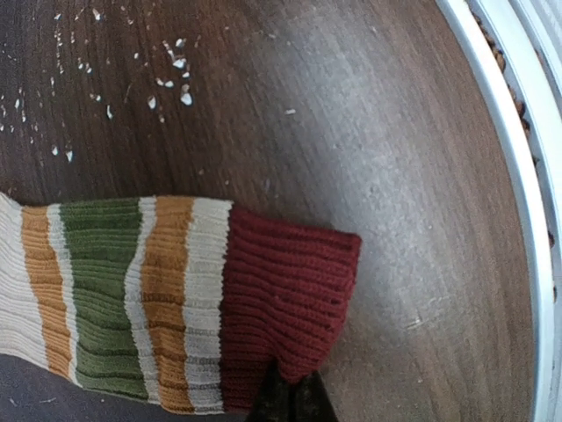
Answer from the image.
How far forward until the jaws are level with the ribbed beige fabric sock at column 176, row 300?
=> 0.6 cm
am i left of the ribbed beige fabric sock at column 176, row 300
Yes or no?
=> no
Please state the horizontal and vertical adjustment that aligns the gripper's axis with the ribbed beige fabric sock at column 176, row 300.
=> left 3.7 cm and up 2.7 cm
